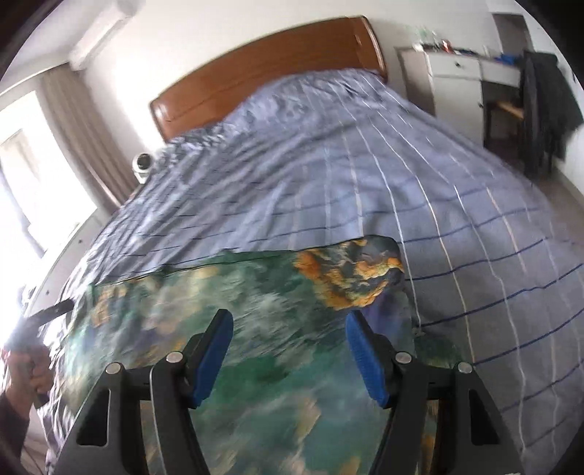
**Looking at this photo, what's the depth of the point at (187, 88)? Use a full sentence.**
In this image, the depth of the point at (187, 88) is roughly 48.5 inches.

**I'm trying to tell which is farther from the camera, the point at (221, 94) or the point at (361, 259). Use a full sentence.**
Seen from the camera, of the point at (221, 94) and the point at (361, 259) the further one is the point at (221, 94).

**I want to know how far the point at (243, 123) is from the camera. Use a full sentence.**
The camera sees the point at (243, 123) at a depth of 43.1 inches.

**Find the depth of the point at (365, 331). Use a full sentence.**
From the lens, the point at (365, 331) is about 3.6 inches away.

